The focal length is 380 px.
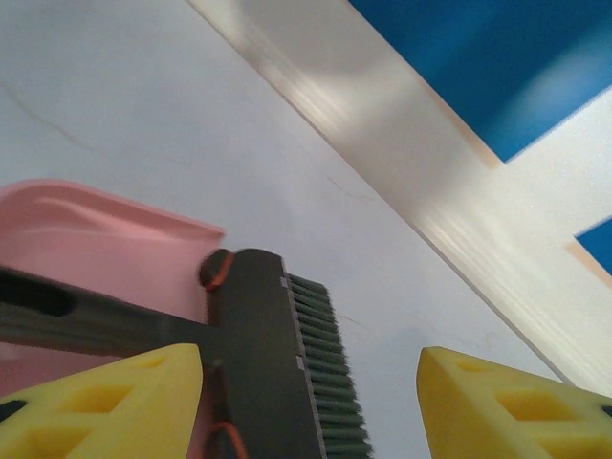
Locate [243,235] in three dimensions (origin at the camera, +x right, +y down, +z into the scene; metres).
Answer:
(-0.045, 0.005, 0.278)

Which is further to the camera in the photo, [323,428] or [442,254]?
[442,254]

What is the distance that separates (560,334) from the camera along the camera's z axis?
19.65 inches

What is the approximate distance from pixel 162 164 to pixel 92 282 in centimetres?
10.8

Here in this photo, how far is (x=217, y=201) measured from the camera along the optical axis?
0.282 metres

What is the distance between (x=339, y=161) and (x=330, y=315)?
0.238m

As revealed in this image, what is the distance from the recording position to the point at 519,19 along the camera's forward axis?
14.26 inches

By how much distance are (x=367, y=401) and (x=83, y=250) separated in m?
0.203

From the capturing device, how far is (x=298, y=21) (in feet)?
1.392

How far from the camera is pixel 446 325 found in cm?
39.2

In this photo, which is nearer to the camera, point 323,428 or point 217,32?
point 323,428

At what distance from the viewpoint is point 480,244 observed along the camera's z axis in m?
0.476

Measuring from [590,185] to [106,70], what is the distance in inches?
19.21

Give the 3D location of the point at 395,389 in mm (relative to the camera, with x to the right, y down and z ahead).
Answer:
(69, 122, 284)

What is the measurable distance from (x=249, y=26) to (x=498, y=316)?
48.2 centimetres

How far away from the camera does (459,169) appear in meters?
0.443

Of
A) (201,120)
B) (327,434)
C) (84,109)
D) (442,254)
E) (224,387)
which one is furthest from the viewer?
(442,254)

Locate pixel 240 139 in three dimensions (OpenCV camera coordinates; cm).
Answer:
(-6.0, -8.5, 35.2)

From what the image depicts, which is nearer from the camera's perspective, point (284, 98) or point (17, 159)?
point (17, 159)

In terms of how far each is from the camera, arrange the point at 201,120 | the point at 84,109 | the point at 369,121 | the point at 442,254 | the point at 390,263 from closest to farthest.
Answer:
the point at 84,109 < the point at 201,120 < the point at 390,263 < the point at 369,121 < the point at 442,254

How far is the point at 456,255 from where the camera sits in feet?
1.621

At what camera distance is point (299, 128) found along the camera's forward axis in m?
0.444

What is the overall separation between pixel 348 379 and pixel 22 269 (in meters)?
0.196
